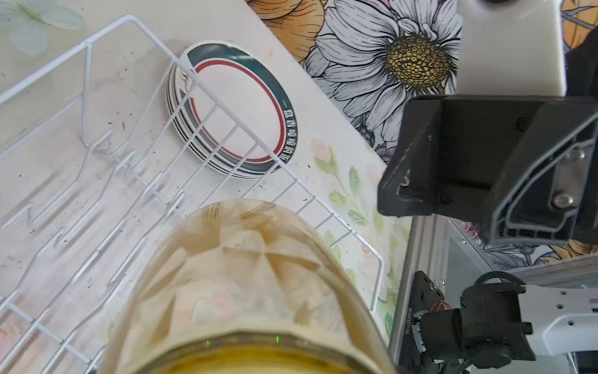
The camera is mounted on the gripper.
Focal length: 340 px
The z-distance from the camera to point (77,164) is 308 mm.
The z-distance from the camera to point (597,21) is 539 mm.
The z-distance from the camera to point (30,159) is 281 mm.
The z-distance from the camera to point (33,31) is 326 mm.
The z-distance from the camera to point (92,230) is 296 mm.
The z-distance from the camera to point (201,173) is 402 mm.
The distance from the camera to point (230,33) is 535 mm.
Measured in 3D, the distance from point (230,33) to point (201,173) is 248 mm.
